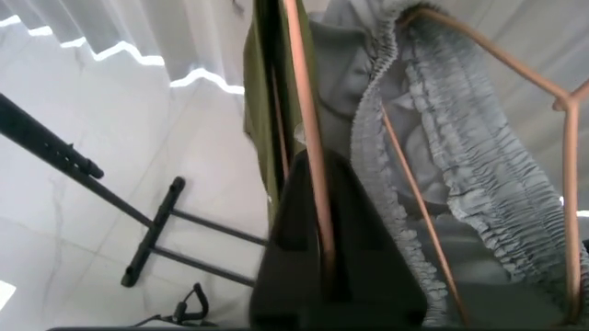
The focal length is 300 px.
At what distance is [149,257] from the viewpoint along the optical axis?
102.1 cm

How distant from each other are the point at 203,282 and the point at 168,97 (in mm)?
782

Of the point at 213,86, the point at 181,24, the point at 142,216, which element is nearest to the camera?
the point at 142,216

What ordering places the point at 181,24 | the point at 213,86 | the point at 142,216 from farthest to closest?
1. the point at 213,86
2. the point at 181,24
3. the point at 142,216

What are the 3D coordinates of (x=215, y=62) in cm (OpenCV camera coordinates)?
(-32.4, -42.6, 124.4)

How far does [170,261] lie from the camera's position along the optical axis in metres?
1.02

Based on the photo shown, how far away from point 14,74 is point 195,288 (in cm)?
118.8

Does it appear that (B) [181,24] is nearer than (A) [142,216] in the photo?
No

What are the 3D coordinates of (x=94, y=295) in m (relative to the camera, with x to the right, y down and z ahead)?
(-0.649, 0.428, 0.957)

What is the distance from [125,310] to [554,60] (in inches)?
56.61

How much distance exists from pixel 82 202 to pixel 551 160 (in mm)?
1707

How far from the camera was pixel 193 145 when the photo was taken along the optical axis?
1.22 metres

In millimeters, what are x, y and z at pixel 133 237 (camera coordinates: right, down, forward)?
(-562, 258, 1042)

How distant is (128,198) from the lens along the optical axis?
3.596 ft

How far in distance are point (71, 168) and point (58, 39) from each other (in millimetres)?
1114

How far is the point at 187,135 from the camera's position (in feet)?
4.04

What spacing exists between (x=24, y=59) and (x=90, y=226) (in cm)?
84.6

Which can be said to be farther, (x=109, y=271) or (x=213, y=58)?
(x=213, y=58)

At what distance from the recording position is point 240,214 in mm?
1118

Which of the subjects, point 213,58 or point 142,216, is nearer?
point 142,216

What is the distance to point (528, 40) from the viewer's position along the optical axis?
0.74m

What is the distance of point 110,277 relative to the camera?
0.98 meters

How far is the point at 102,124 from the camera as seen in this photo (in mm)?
1200
